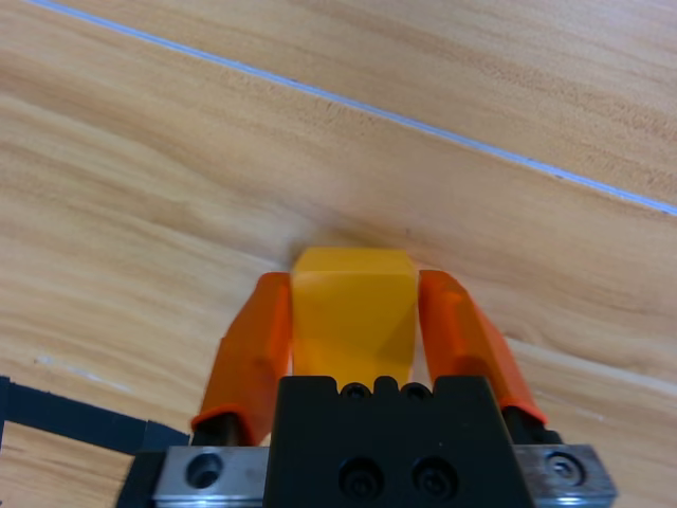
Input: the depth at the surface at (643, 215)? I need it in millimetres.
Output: 156
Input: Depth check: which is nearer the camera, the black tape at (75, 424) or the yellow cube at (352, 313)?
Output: yellow cube
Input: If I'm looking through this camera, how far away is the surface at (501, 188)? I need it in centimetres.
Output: 15.6
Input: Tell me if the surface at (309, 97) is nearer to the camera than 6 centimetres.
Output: no
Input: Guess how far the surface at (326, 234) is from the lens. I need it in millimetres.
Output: 162
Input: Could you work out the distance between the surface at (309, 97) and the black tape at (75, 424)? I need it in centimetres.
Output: 17.5
